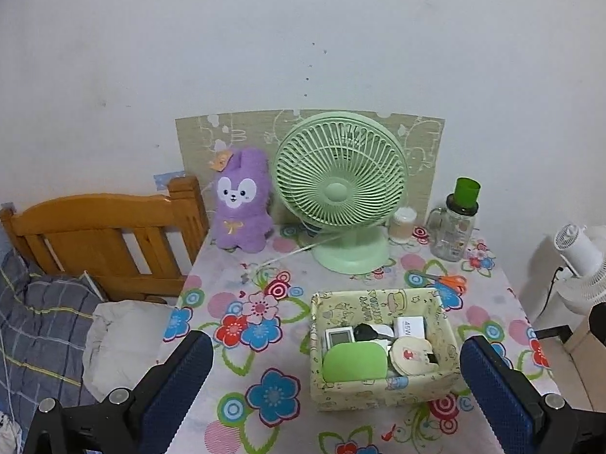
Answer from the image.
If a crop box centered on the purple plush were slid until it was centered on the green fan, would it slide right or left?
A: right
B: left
A
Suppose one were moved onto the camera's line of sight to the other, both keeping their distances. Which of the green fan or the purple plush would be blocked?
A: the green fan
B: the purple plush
B
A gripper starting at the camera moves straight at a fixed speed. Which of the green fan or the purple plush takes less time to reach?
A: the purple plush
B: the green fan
B
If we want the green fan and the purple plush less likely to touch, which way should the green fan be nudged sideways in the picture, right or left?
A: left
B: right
B
